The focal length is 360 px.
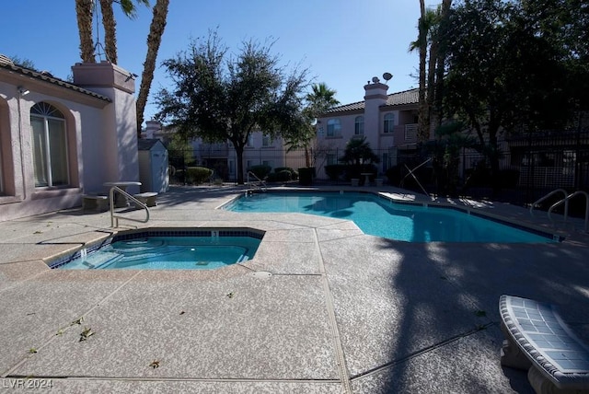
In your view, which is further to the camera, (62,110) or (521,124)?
(521,124)

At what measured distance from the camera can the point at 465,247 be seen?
589 centimetres

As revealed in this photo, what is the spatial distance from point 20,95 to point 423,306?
9593 millimetres

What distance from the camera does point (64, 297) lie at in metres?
3.61

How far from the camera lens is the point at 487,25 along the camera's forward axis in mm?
16531

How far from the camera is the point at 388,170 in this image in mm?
21359

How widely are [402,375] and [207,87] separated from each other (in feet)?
60.3

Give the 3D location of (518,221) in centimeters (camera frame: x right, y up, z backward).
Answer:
(535, -58, -859)

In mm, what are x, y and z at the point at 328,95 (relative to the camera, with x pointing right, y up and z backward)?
(3283, 9938, -35156)

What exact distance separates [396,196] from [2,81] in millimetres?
12586

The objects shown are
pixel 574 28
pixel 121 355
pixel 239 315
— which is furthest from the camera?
pixel 574 28

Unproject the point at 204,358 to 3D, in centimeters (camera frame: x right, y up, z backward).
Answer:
(-63, -114, -253)

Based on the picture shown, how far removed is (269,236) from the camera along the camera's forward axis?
6590mm

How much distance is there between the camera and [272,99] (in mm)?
19922

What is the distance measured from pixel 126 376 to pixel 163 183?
1397 cm

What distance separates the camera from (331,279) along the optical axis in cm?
424

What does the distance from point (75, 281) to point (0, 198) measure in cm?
555

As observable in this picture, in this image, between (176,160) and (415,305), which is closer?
(415,305)

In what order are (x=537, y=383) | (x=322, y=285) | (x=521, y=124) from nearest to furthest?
(x=537, y=383) → (x=322, y=285) → (x=521, y=124)

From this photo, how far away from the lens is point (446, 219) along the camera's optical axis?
1108 cm

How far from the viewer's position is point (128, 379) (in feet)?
7.48

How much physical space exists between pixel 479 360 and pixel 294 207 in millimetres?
11442

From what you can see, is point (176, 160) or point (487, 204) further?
point (176, 160)
